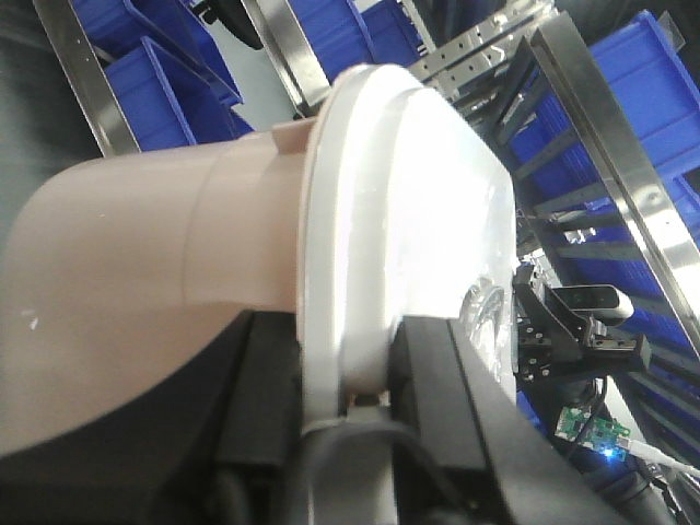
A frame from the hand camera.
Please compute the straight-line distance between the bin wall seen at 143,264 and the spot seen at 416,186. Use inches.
~2.4 inches
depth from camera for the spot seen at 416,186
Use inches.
Around 4.5 inches.
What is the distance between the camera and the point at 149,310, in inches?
4.6 inches, roughly.
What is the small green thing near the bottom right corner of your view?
A circuit board
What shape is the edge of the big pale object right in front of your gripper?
Its edge is curved and rounded.
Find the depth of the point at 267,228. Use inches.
Roughly 4.6 inches from the viewpoint.
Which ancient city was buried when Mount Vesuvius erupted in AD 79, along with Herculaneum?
Pompeii
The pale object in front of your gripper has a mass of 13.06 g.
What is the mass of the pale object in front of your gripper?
The pale object has a mass of 13.06 g.
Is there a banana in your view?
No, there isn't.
